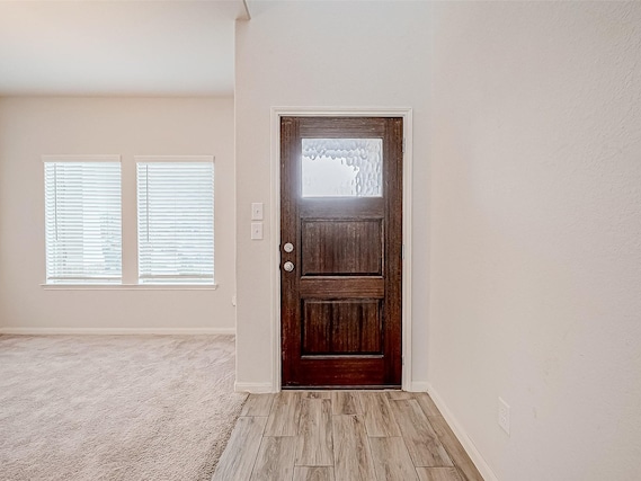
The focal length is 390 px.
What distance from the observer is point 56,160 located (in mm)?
4343

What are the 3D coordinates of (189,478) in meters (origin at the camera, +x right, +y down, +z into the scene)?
(-0.61, 1.12, 1.82)

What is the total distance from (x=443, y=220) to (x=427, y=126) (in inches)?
28.6

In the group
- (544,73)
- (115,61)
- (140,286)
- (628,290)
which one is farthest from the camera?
(140,286)

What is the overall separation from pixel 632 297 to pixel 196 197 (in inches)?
161

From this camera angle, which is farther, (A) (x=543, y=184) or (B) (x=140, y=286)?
(B) (x=140, y=286)

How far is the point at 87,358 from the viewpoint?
3563 mm

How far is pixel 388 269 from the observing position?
2797mm

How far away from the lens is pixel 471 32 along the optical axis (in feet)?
6.76

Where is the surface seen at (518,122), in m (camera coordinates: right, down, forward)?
(0.80, -0.48, 1.55)

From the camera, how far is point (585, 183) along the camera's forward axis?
1.14m

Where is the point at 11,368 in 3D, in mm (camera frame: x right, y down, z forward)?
(-2635, 1097, 3315)

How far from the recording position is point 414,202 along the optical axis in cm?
278

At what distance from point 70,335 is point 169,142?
2.43 metres

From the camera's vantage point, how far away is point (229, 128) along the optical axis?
4.32 meters

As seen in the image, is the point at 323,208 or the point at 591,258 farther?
the point at 323,208

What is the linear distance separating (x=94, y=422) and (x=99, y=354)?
4.92ft

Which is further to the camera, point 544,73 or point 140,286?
point 140,286

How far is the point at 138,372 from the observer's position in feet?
10.5

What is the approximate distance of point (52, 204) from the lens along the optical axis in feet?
14.4

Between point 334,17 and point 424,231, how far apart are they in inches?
65.1

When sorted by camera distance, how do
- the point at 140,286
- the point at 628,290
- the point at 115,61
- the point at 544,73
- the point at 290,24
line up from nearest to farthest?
the point at 628,290 → the point at 544,73 → the point at 290,24 → the point at 115,61 → the point at 140,286

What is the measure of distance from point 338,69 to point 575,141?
192 cm
